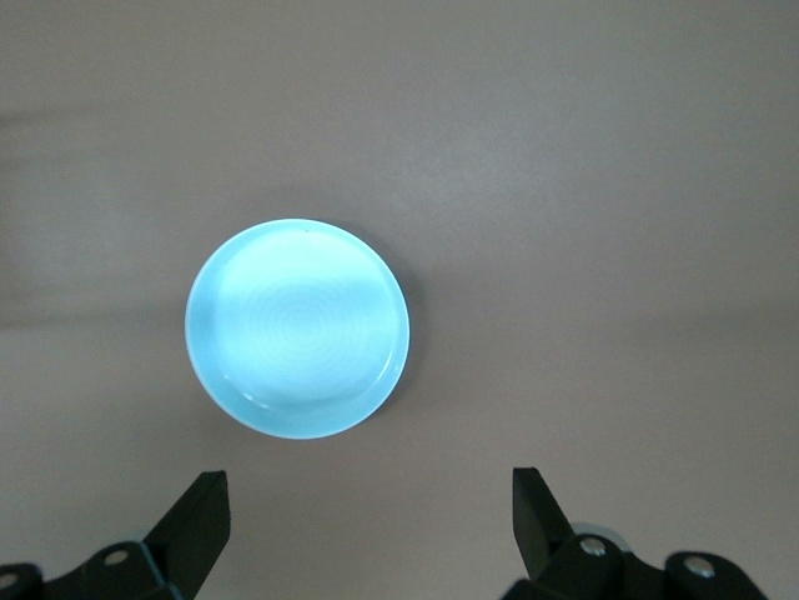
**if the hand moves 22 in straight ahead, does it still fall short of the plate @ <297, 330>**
No.

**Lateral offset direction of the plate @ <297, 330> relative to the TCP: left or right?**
Left.

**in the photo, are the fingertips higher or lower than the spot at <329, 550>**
Higher.

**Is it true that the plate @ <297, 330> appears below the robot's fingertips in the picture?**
No.

